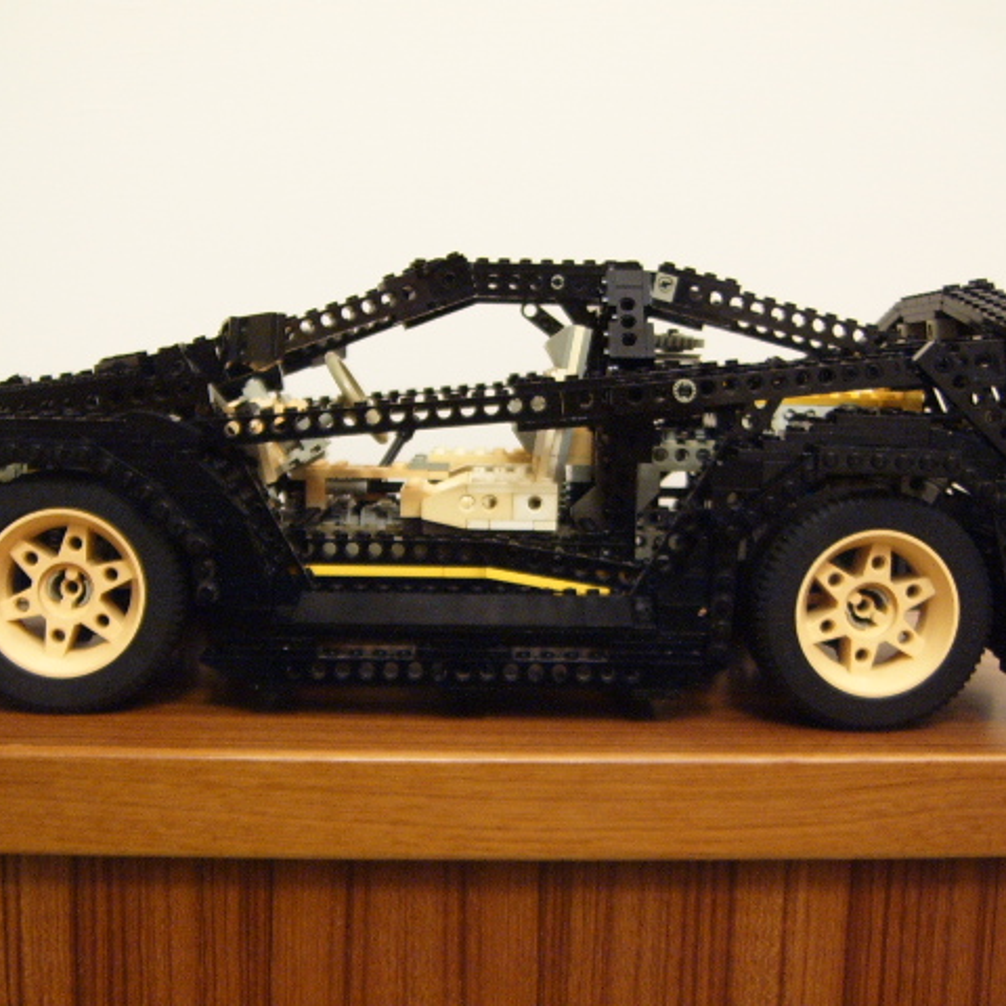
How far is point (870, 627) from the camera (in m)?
0.477
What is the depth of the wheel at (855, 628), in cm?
49.5
